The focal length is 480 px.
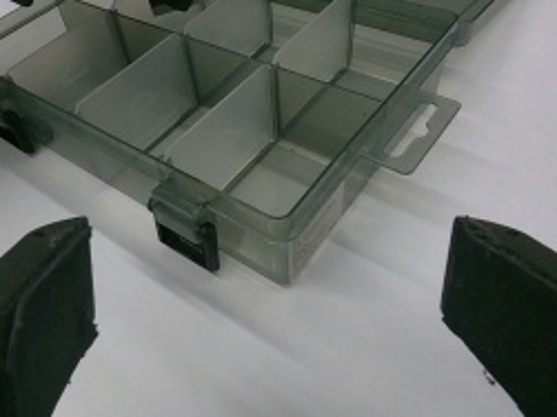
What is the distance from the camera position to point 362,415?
0.146 meters

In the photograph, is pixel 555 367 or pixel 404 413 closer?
pixel 555 367

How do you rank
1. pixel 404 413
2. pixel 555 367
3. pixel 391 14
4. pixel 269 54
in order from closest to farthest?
1. pixel 555 367
2. pixel 404 413
3. pixel 391 14
4. pixel 269 54

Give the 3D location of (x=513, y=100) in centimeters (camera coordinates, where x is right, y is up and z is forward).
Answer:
(10.7, 4.9, 23.4)

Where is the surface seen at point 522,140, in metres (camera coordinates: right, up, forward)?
(0.103, 0.029, 0.217)

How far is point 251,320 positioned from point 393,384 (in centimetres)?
4.9

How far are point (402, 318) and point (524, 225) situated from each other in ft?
0.205

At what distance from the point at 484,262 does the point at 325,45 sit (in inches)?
6.40

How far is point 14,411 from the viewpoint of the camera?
6.1cm

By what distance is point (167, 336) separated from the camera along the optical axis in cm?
16.3

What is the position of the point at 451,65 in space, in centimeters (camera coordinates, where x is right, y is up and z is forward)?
(8.6, 7.2, 25.3)

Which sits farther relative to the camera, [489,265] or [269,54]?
[269,54]

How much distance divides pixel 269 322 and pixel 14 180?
14.0cm

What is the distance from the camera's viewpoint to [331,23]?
220mm

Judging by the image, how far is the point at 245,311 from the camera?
0.168m

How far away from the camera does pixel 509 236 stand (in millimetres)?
87

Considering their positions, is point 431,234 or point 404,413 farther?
point 431,234

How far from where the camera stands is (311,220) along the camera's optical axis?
154mm

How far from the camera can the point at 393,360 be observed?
0.513 feet

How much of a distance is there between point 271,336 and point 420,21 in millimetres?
148

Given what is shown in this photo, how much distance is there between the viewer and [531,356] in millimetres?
77

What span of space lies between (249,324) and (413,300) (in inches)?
2.23

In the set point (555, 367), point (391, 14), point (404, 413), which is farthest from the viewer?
point (391, 14)
